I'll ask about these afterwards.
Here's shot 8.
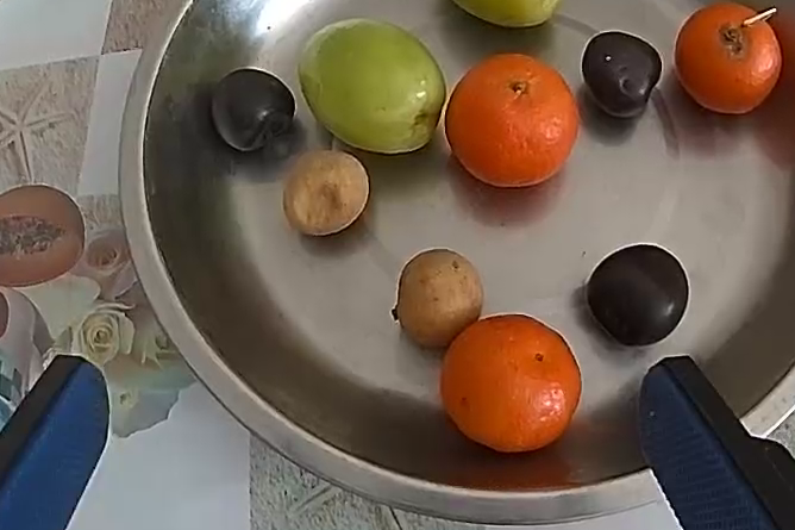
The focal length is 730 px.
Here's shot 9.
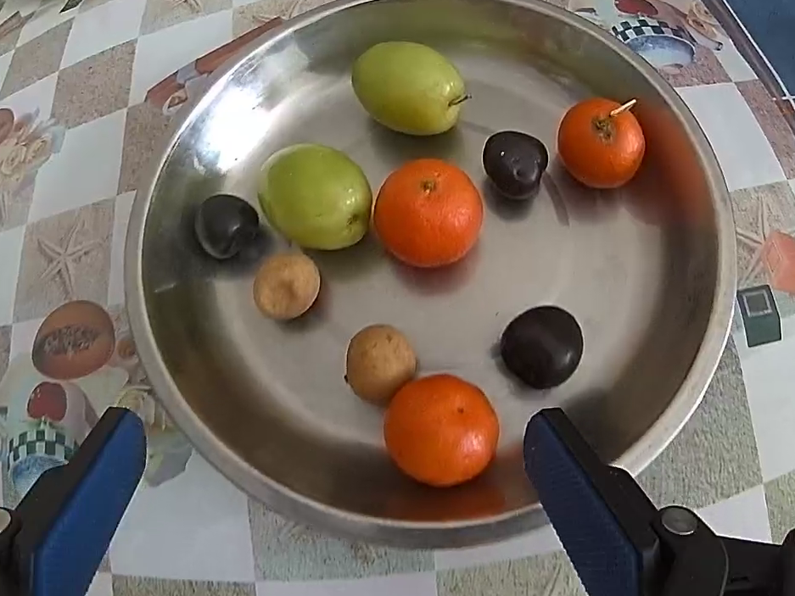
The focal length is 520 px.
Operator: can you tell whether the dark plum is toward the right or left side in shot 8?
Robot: Right.
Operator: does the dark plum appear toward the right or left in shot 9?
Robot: Left.
